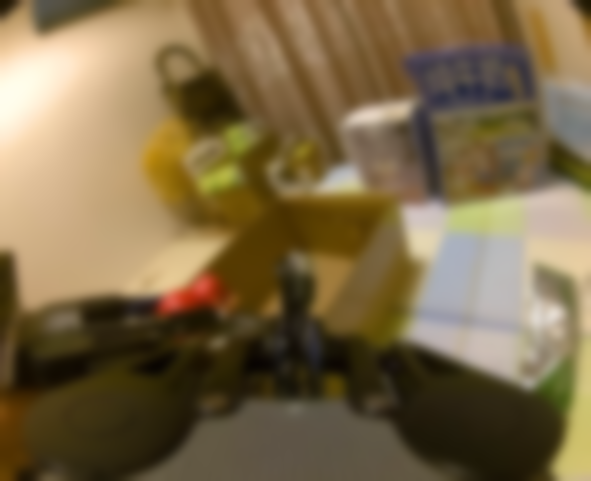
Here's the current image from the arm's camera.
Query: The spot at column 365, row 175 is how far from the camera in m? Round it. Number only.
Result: 0.5
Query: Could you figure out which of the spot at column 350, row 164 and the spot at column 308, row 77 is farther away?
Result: spot at column 350, row 164
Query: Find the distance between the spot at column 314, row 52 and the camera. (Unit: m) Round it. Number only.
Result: 1.3
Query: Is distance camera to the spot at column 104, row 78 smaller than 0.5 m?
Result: No.
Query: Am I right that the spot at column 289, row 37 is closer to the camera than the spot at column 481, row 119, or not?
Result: No.
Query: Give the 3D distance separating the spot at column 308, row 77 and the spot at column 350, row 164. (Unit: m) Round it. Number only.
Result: 0.6
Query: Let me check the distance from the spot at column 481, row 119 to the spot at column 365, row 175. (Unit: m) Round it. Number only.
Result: 0.3
